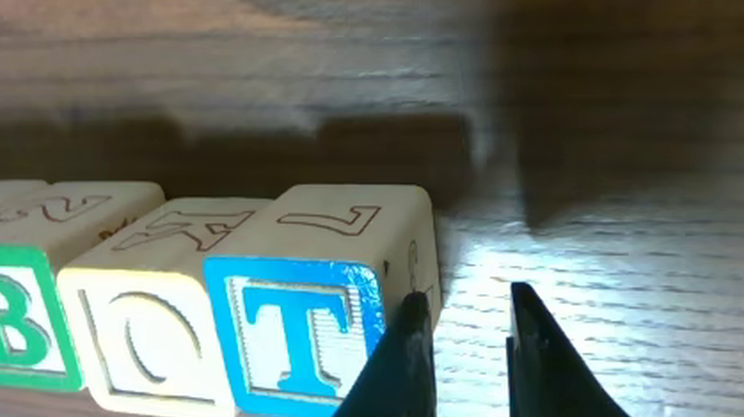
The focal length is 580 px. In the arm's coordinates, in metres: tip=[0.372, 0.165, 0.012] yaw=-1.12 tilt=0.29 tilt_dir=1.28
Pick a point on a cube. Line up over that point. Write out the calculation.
Cube: pixel (132, 286)
Spot straight below the gripper: (475, 278)
Gap right in the picture: about -0.053 m
Gap up in the picture: about 0.008 m
Picture right, in the arm's axes = (cos(yaw), sin(yaw)) = (cos(-1.12), sin(-1.12)) = (0.436, -0.900)
Picture up, in the arm's axes = (-sin(yaw), cos(yaw)) = (0.900, 0.436)
Move = gap right * picture right + gap up * picture up = -0.053 * (0.436, -0.900) + 0.008 * (0.900, 0.436) = (-0.016, 0.051) m
Target = tip + move = (0.372, 0.165) + (-0.016, 0.051) = (0.356, 0.216) m
Distance to move = sqrt((-0.016)^2 + 0.051^2) = 0.053 m
Lined up before the move (within 0.02 m)? 0.053 >= 0.02, so no
